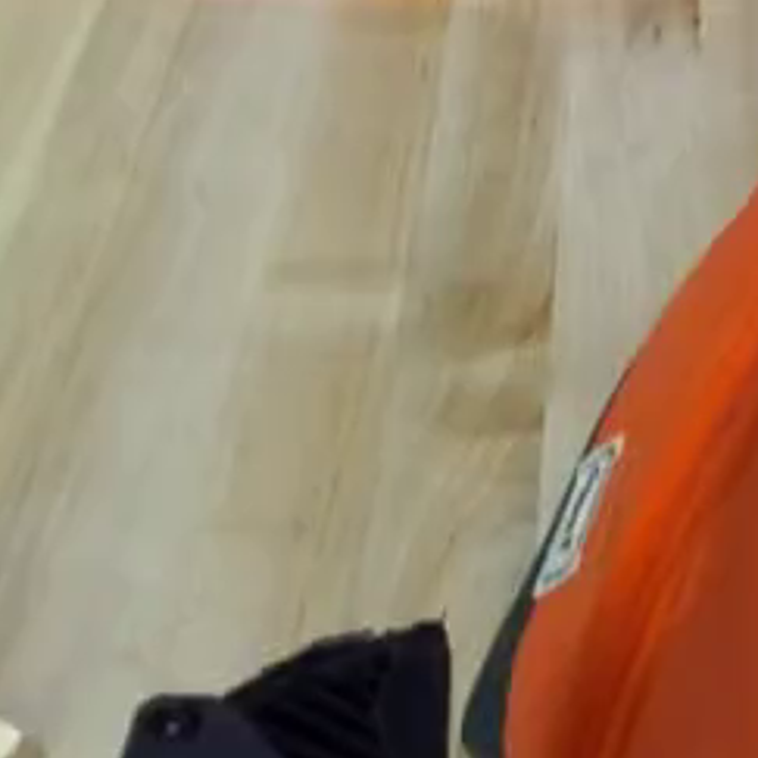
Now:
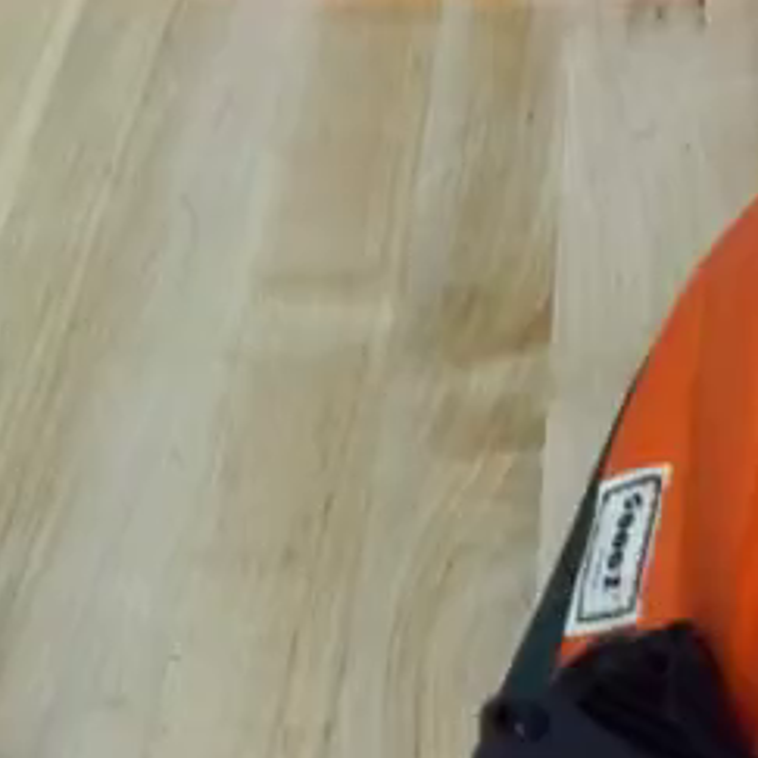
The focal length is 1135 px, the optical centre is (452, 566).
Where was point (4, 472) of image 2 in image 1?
[21, 442]
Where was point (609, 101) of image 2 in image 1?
[609, 113]
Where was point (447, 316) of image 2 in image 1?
[452, 308]
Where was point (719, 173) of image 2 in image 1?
[712, 183]
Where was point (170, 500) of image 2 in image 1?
[182, 472]
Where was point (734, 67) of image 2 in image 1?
[728, 86]
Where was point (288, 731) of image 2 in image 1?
hidden
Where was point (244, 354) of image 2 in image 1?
[257, 337]
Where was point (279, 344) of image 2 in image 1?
[290, 329]
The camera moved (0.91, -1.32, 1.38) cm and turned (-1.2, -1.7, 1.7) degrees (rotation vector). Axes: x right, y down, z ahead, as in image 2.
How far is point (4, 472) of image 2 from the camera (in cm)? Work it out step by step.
Match in image 1: (21, 442)
Lens distortion: small
Without the rotation = (21, 442) rotated by (1.2, 1.7, -1.7) degrees = (54, 432)
Disparity in x = 54 - 4 = 50 px
Pixels from centre = 54 - 452 = -398 px
Depth = (focal length * move right - pixels from centre * move ahead) / disparity = (1135 * 0.91 - (-398) * 1.38) / 50 = (1032.85 - (-549.24)) / 50 = 1582.09 / 50 = 31.6 cm
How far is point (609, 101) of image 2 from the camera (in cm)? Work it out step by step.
Match in image 1: (609, 113)
Lens distortion: small
Without the rotation = (609, 113) rotated by (1.2, 1.7, -1.7) degrees = (631, 78)
Disparity in y = 78 - 101 = -23 px
Pixels from centre = 78 - 566 = -488 px
Depth = (focal length * move down - pixels from centre * move ahead) / disparity = (1135 * (-1.32) - (-488) * 1.38) / (-23) = (-1498.2 - (-673.44)) / (-23) = -824.76 / (-23) = 35.9 cm
